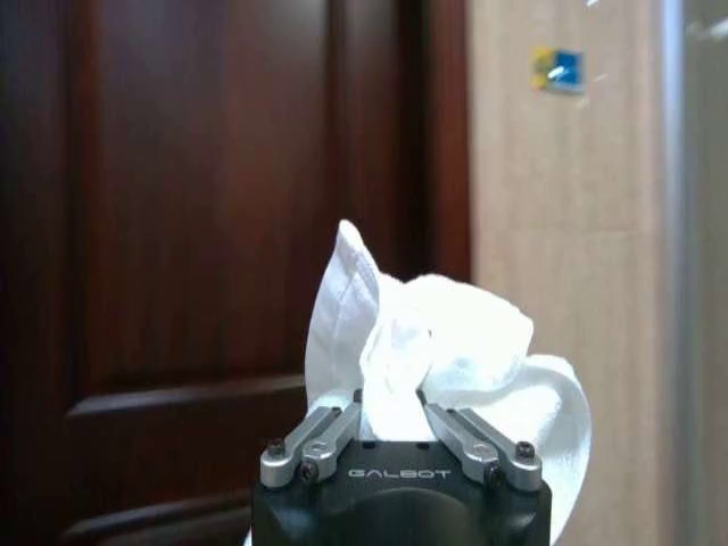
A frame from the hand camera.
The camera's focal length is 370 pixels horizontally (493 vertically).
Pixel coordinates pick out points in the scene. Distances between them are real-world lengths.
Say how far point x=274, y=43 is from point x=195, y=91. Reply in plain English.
153 mm
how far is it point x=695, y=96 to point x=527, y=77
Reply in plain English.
I'd say 409 mm.
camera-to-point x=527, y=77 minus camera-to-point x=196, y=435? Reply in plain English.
109 mm more distance.
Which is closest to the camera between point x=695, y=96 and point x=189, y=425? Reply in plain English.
Should be point x=189, y=425.
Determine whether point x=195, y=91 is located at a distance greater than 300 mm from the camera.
yes
